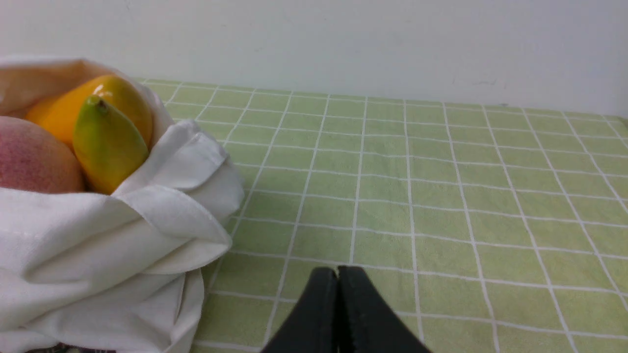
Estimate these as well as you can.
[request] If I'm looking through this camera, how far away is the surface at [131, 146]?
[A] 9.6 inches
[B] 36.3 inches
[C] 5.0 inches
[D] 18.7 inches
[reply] [A] 9.6 inches
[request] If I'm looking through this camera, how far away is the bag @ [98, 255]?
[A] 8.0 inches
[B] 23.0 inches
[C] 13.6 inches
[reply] [A] 8.0 inches
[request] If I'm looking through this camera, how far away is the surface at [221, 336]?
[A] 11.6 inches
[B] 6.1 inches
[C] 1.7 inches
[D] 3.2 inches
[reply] [A] 11.6 inches
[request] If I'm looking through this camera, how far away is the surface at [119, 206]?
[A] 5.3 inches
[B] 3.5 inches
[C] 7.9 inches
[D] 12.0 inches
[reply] [C] 7.9 inches
